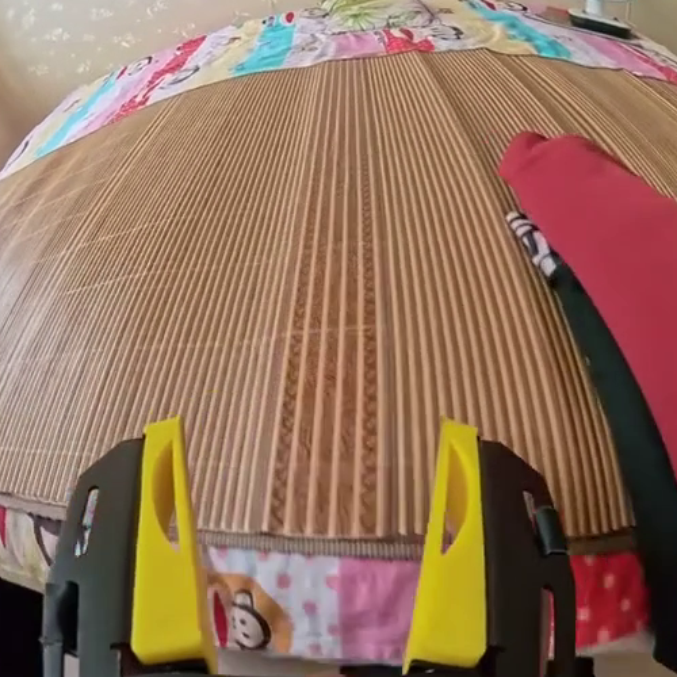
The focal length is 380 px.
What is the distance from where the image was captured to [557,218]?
0.222 metres

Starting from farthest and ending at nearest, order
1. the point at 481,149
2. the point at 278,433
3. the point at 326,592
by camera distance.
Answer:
the point at 481,149, the point at 278,433, the point at 326,592

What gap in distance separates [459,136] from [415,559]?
0.404 m

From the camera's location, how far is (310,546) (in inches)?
6.79

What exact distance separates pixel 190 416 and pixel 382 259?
0.177 meters

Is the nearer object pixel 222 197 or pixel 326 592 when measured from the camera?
pixel 326 592

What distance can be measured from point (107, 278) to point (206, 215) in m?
0.119

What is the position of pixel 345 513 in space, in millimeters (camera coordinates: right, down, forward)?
(5, 89, 180)

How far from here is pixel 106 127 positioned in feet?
2.348

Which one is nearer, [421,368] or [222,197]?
[421,368]

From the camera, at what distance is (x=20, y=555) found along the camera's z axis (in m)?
0.195

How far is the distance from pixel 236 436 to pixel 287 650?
0.128 m

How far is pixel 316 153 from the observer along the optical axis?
40.8 cm

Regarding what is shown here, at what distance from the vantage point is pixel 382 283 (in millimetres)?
271

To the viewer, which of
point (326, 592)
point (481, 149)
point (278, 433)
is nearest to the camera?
point (326, 592)

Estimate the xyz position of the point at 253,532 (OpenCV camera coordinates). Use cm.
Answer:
(-4.5, 10.2, 18.1)

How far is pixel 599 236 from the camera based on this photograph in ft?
0.638

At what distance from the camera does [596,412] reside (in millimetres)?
194

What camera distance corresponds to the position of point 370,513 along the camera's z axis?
17.7 centimetres

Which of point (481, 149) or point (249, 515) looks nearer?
point (249, 515)

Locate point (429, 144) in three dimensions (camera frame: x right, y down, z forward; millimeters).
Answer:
(98, -209, 384)

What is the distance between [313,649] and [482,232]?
303mm

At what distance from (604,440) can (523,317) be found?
92 millimetres
